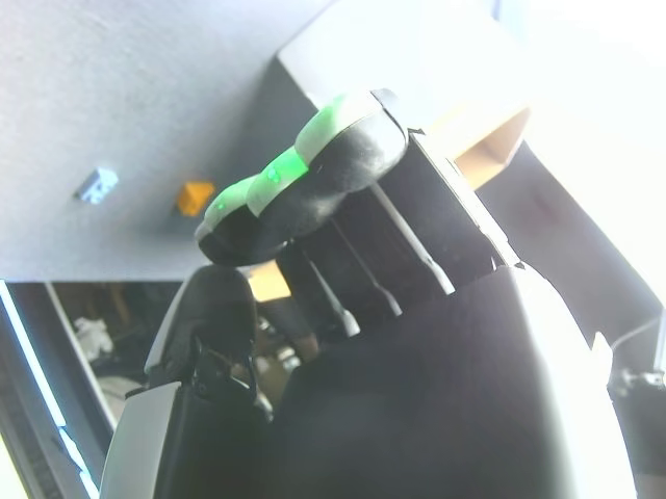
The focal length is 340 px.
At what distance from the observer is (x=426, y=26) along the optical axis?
28.4 cm

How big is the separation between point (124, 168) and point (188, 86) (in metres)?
0.09

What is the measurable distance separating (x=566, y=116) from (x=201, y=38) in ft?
1.37

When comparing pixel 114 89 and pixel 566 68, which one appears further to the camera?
pixel 566 68

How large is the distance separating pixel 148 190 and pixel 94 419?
1.472ft

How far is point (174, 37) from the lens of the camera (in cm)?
22.9

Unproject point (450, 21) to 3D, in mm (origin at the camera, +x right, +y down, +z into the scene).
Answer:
(77, -202, 281)

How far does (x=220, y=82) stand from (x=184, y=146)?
0.229 feet

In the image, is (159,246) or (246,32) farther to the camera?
(159,246)

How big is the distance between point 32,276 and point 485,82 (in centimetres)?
45.8

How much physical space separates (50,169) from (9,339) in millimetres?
428

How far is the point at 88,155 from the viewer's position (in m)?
0.26

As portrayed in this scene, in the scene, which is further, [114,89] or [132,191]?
[132,191]

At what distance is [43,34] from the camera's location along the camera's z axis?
18.4cm

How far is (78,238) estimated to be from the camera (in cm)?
33.2

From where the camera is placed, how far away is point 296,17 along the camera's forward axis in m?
0.27

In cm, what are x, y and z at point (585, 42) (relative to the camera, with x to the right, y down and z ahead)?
(22.6, -22.1, 33.1)

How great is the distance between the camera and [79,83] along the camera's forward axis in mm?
217

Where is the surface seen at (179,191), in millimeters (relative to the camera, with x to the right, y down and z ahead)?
(-185, -77, 360)

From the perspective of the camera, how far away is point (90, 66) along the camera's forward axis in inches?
8.35

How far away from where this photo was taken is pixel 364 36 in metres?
0.29
